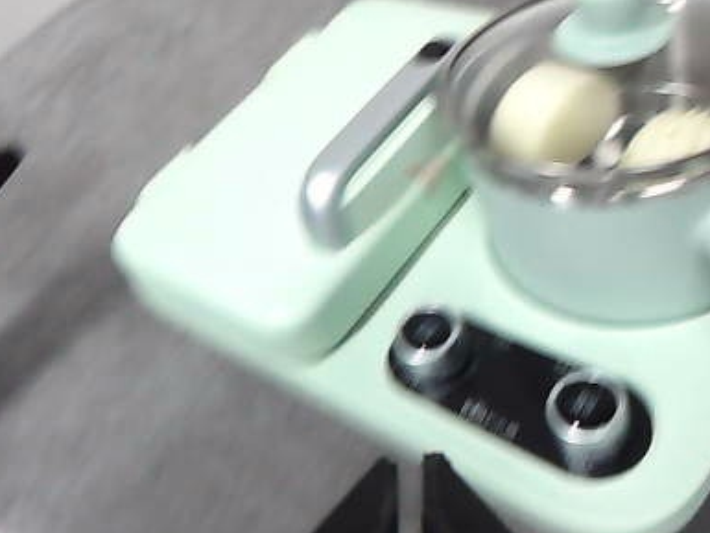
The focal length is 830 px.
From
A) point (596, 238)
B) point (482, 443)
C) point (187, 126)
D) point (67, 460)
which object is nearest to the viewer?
point (596, 238)

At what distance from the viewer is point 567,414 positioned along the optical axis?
33.9cm

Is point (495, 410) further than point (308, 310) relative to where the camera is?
No

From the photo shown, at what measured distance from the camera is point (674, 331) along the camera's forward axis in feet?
1.208

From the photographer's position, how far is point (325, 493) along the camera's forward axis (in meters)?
0.434

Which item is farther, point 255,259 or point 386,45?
point 386,45

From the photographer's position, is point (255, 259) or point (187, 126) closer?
point (255, 259)

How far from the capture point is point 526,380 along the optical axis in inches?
14.69

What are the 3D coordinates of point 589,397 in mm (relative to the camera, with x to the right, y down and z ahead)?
(98, 55, 340)

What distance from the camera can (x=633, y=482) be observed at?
329mm

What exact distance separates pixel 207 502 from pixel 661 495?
0.796ft

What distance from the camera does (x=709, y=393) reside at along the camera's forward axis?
343 mm

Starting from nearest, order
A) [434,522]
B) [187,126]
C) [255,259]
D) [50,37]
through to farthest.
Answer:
[434,522], [255,259], [187,126], [50,37]

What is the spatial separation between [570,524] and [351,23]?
0.361m

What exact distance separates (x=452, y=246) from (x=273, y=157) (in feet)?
0.387

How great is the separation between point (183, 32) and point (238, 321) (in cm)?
47.5

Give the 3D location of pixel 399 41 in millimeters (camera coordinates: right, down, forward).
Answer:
(28, -141, 525)

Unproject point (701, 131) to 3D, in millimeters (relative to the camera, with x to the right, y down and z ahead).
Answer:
(149, -58, 352)

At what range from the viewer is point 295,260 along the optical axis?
16.72 inches

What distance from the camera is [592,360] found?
14.64 inches

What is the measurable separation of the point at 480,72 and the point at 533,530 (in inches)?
8.72

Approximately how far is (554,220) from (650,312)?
68mm

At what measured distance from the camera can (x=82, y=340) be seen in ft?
1.870
